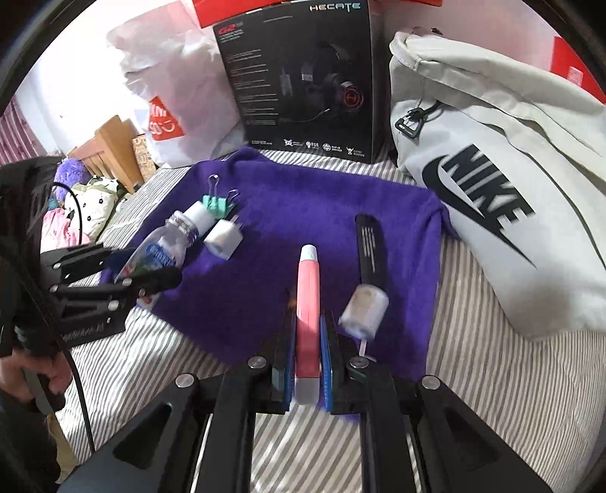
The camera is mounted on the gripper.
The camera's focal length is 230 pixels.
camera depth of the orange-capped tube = can't see any orange-capped tube
